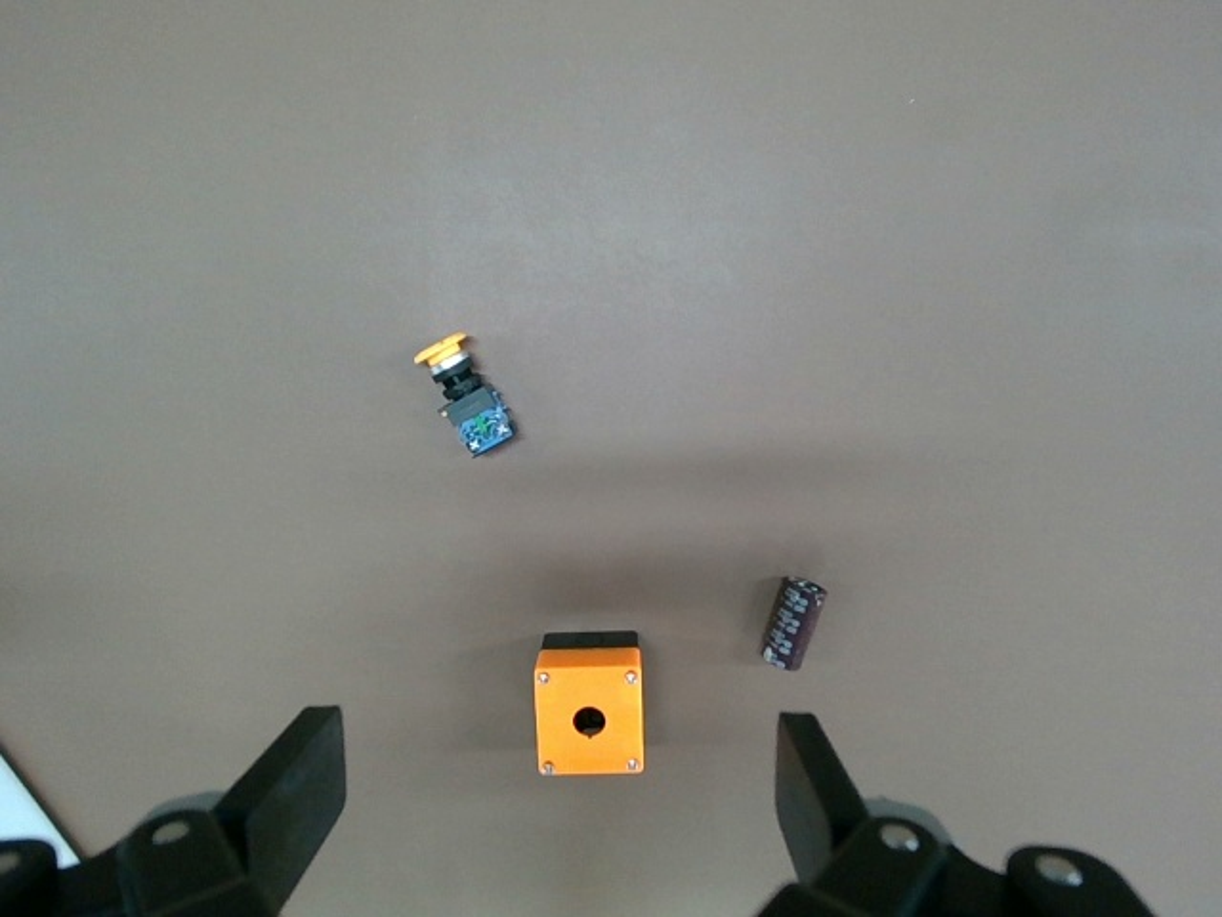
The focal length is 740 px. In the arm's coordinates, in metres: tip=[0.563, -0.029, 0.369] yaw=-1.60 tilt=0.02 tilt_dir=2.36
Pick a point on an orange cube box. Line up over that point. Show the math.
Orange cube box: pixel (589, 711)
Spot straight below the gripper: (602, 477)
Offset right in the picture ≈ -0.011 m
Offset up in the picture ≈ -0.154 m
Picture right, in the arm's axes = (cos(yaw), sin(yaw)) = (cos(-1.60), sin(-1.60)) = (-0.029, -1.000)
Picture up, in the arm's axes = (-sin(yaw), cos(yaw)) = (1.000, -0.029)
Move = offset right × picture right + offset up × picture up = -0.011 × (-0.029, -1.000) + (-0.154) × (1.000, -0.029) = (-0.154, 0.015) m
Goal = tip + move = (0.563, -0.029) + (-0.154, 0.015) = (0.409, -0.014) m
Length of the move = √((-0.154)² + 0.015²) = 0.155 m
Lined up to begin with (within 0.02 m)? 0.155 ≥ 0.02, so no
